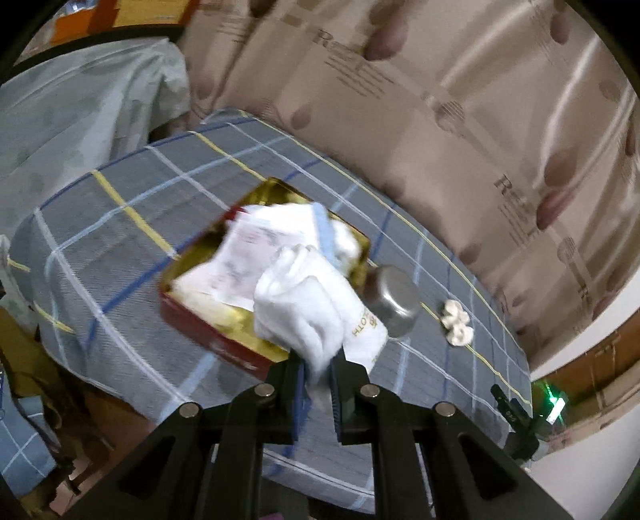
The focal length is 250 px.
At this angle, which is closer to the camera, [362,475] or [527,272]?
[362,475]

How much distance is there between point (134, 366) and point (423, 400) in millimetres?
346

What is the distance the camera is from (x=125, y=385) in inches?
5.72

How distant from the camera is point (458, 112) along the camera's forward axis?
1.208 ft

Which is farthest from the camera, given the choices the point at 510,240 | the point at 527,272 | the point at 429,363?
the point at 527,272

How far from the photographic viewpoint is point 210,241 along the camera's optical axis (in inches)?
9.44

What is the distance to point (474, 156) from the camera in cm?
42.1

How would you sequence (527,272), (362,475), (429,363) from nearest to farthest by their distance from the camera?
1. (362,475)
2. (429,363)
3. (527,272)

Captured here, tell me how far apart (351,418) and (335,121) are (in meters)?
0.585

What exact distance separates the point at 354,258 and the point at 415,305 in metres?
0.112

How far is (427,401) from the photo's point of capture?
0.292 metres

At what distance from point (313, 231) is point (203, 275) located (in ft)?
0.406

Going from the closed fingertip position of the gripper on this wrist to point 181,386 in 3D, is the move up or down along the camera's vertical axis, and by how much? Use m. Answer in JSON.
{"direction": "down", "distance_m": 0.059}

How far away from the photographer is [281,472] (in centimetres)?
16.3

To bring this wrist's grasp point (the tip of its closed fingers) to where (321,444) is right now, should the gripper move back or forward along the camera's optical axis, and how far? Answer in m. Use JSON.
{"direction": "forward", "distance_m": 0.067}

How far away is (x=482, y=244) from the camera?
541mm

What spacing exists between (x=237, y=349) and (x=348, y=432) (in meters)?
0.140

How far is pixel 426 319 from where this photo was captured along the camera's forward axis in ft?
1.305

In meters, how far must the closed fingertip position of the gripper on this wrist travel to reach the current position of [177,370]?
0.136

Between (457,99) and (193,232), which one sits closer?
(193,232)

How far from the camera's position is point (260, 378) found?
0.687 ft

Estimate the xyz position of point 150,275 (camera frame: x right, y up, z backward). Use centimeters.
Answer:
(-16.7, 0.1, -20.8)

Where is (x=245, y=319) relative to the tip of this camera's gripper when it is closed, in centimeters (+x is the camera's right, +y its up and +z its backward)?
(-6.5, -0.5, -8.7)

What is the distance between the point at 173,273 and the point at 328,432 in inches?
8.23

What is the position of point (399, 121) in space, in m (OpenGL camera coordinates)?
(0.179, 0.330, -0.425)

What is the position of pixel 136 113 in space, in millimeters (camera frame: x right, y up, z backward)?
(-551, 501, -475)

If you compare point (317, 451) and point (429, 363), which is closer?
point (317, 451)
